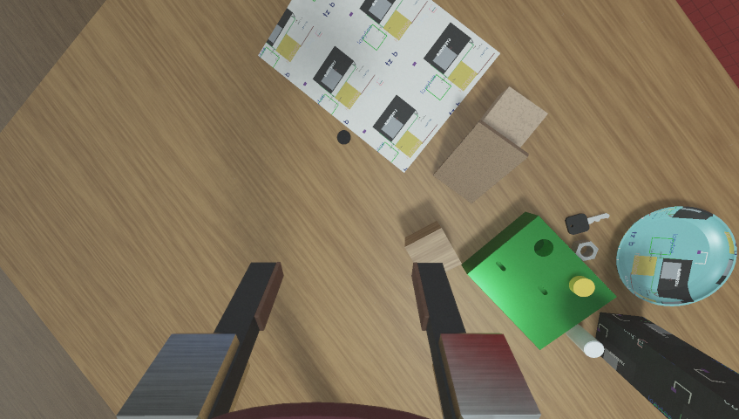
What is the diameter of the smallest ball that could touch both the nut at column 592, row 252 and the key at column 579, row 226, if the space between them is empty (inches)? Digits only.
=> 0.4
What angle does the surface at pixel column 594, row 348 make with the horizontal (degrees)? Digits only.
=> 0
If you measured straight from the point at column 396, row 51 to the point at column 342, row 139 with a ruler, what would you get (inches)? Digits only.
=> 5.9
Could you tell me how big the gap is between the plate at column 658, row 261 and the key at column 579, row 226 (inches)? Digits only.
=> 1.0
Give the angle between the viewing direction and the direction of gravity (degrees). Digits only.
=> 11
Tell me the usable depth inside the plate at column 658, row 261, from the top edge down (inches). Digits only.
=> 0.5
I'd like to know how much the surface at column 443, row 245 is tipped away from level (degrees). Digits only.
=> 0
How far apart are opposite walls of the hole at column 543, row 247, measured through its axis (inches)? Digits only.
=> 1.0
